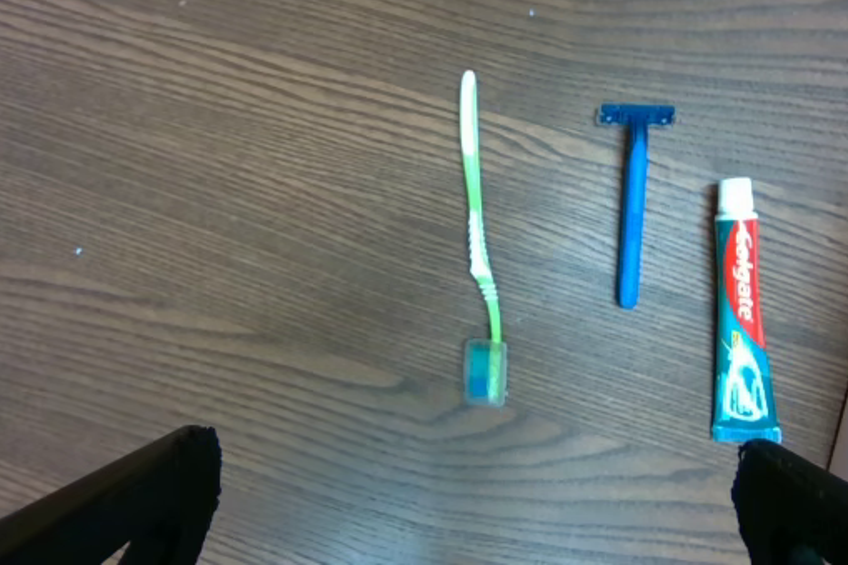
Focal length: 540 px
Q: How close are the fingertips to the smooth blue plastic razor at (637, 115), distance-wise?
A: 25.2 cm, roughly.
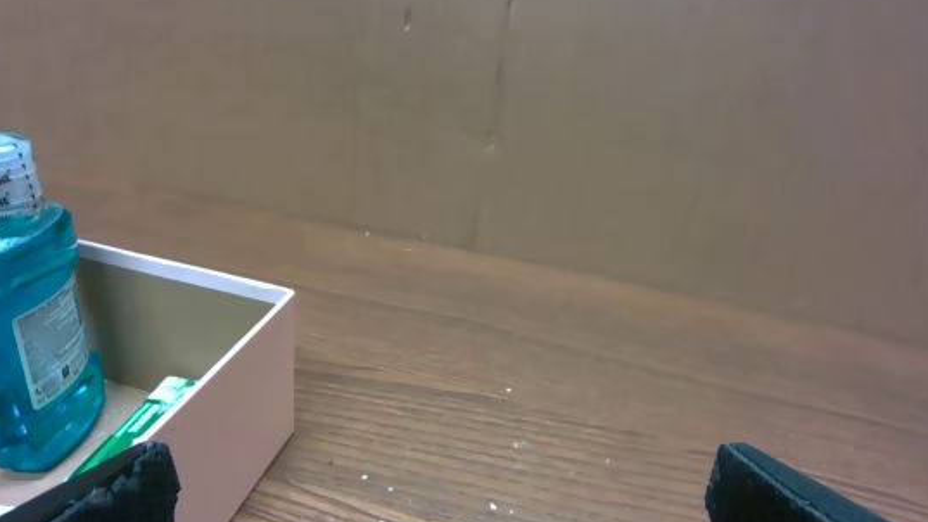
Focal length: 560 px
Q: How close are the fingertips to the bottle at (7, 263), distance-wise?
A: 25.5 cm, roughly.
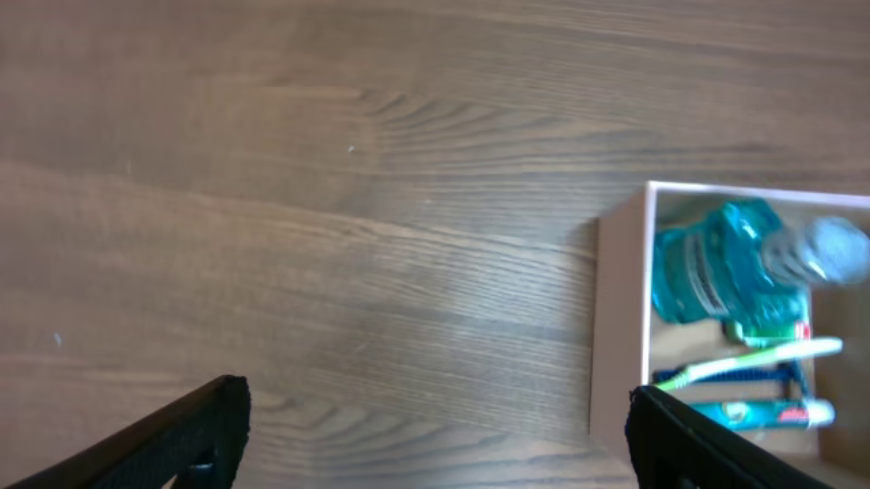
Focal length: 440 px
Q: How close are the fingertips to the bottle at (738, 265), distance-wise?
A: 23.4 cm, roughly.
